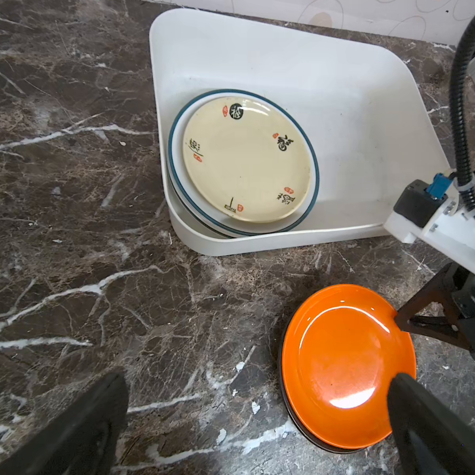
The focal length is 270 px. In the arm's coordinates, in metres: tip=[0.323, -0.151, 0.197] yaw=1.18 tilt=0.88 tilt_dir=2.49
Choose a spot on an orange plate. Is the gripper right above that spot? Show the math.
Orange plate: pixel (345, 352)
Spot straight below the gripper: (196, 364)
Offset right in the picture ≈ 0.163 m
Offset up in the picture ≈ 0.009 m
Picture right, in the arm's axes = (cos(yaw), sin(yaw)) = (cos(1.18), sin(1.18)) = (0.381, 0.925)
Picture up, in the arm's axes = (-sin(yaw), cos(yaw)) = (-0.925, 0.381)
Move = offset right × picture right + offset up × picture up = 0.163 × (0.381, 0.925) + 0.009 × (-0.925, 0.381) = (0.054, 0.154) m
Target = tip + move = (0.323, -0.151) + (0.054, 0.154) = (0.377, 0.003) m
Distance to move = √(0.054² + 0.154²) = 0.163 m
Lined up (within 0.02 m)? 0.163 ≥ 0.02, so no
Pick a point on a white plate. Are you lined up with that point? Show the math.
White plate: pixel (234, 228)
Spot straight below the gripper: (196, 364)
Offset right in the picture ≈ 0.024 m
Offset up in the picture ≈ 0.119 m
Picture right, in the arm's axes = (cos(yaw), sin(yaw)) = (cos(1.18), sin(1.18)) = (0.381, 0.925)
Picture up, in the arm's axes = (-sin(yaw), cos(yaw)) = (-0.925, 0.381)
Move = offset right × picture right + offset up × picture up = 0.024 × (0.381, 0.925) + 0.119 × (-0.925, 0.381) = (-0.101, 0.068) m
Target = tip + move = (0.323, -0.151) + (-0.101, 0.068) = (0.222, -0.083) m
Distance to move = √((-0.101)² + 0.068²) = 0.122 m
Lined up (within 0.02 m)? 0.122 ≥ 0.02, so no
